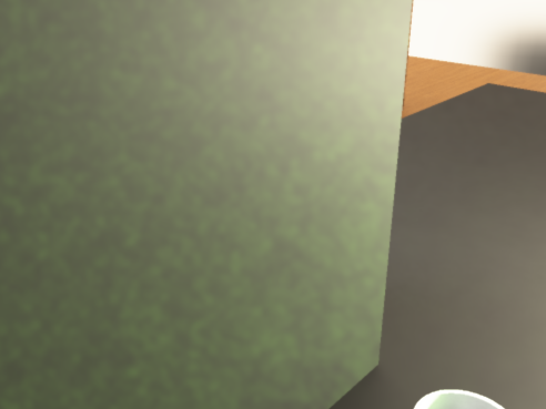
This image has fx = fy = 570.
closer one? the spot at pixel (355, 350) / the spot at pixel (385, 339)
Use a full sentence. Measured from the camera, the closer of the spot at pixel (355, 350) and the spot at pixel (385, 339) is the spot at pixel (355, 350).
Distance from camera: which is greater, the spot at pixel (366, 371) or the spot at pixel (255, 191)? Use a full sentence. Between the spot at pixel (366, 371) and the spot at pixel (255, 191), the greater distance from the camera belongs to the spot at pixel (366, 371).
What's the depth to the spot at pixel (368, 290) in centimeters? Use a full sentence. The picture puts the spot at pixel (368, 290) at a depth of 58.3 cm.
